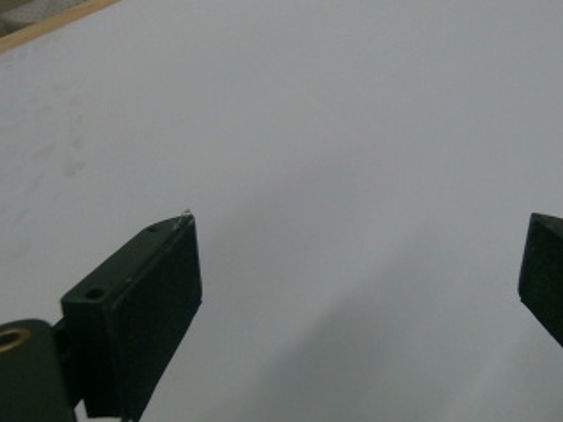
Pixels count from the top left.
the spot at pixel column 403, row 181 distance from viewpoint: 7.0 in
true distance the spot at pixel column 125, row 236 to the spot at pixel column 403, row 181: 5.4 in
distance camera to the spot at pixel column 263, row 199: 7.5 in
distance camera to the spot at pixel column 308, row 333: 5.8 in
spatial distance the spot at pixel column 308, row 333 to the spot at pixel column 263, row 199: 2.8 in
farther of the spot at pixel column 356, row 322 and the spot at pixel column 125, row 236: The spot at pixel column 125, row 236
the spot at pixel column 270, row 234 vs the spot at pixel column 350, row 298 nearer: The spot at pixel column 350, row 298
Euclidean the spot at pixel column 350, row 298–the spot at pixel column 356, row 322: 0.4 in
